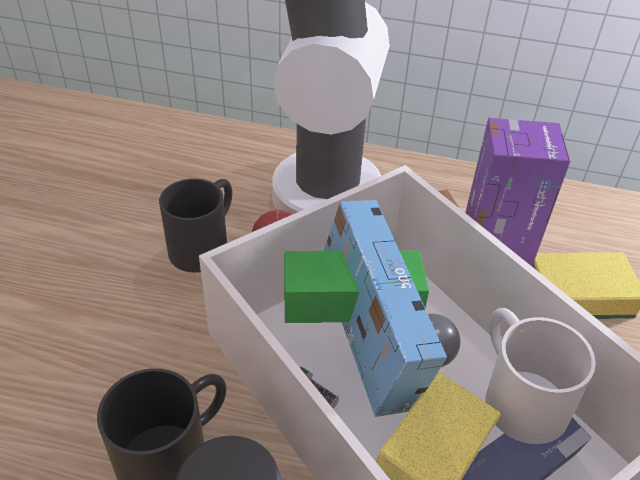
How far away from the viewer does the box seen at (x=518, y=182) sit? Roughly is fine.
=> It's about 28 inches away.
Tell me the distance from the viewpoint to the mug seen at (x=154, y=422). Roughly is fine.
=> Depth: 26 inches.
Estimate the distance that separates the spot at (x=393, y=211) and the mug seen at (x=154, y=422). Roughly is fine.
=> Just about 14 inches.
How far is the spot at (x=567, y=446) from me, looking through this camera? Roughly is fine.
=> About 24 inches.
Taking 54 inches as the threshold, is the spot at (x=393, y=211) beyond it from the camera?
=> No
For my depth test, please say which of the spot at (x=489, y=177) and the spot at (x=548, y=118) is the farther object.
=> Probably the spot at (x=548, y=118).
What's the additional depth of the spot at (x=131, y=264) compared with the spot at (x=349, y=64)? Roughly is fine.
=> Roughly 4 inches.
